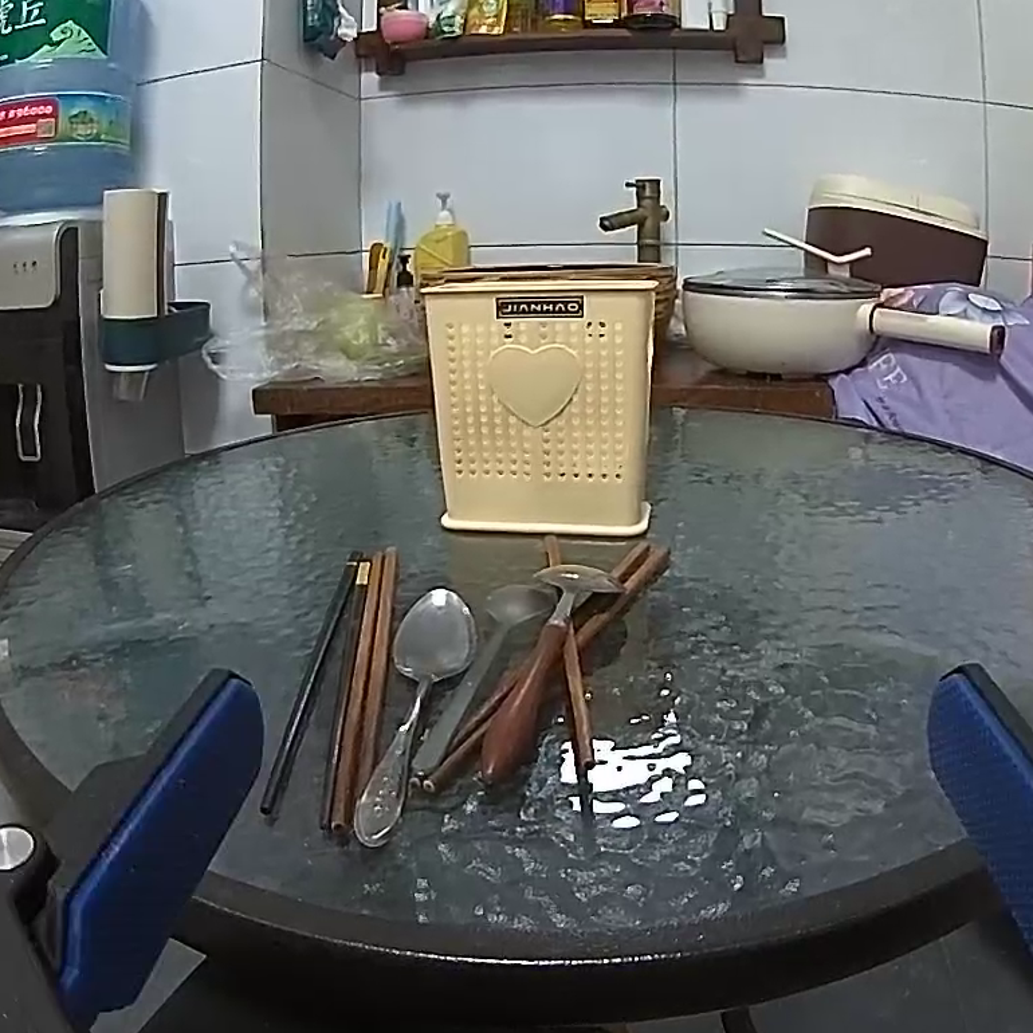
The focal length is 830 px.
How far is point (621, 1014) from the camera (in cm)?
18.6
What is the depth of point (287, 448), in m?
0.753
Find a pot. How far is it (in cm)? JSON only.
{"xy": [776, 325], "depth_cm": 103.1}
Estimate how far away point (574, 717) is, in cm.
29.1
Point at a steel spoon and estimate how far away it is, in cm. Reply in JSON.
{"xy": [433, 640], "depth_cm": 35.0}
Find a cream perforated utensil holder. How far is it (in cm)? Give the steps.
Pixel: (544, 408)
Opposite edges: (531, 530), (540, 271)
Apparent span = sqrt((540 - 531)^2 + (530 - 271)^2) = 259 px
Actual span: about 16.2 cm
Distance from the camera = focal length * actual span / apparent span = 830 * 16.2 / 259 = 51.9 cm
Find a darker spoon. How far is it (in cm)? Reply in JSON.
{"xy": [507, 620], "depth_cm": 38.5}
